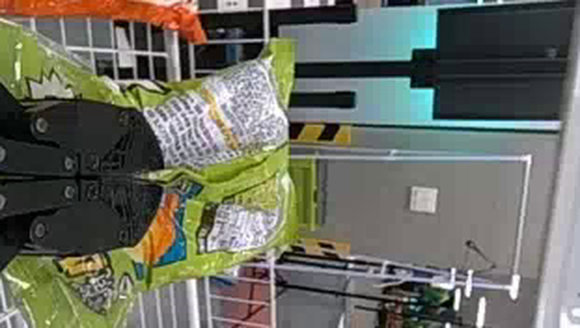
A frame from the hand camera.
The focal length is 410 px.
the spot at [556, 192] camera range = 12.5 inches
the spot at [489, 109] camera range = 48.1 inches
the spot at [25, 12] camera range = 8.6 inches
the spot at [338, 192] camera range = 85.1 inches
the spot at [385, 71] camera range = 47.7 inches
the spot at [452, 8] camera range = 48.4 inches
